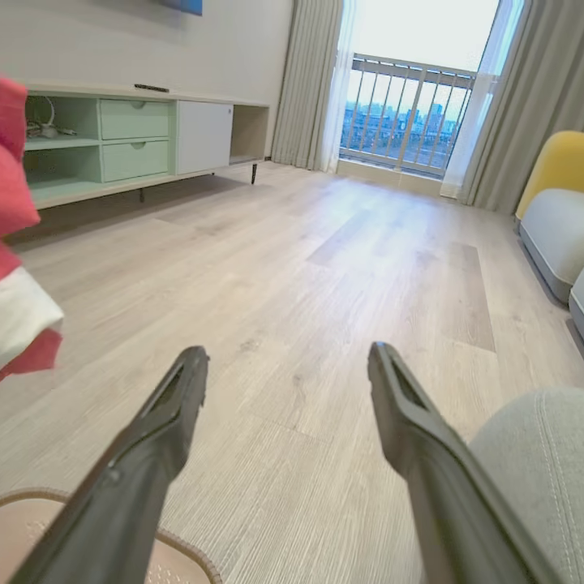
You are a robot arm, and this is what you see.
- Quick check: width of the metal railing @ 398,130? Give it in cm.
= 101.8
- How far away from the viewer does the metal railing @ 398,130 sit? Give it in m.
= 3.673
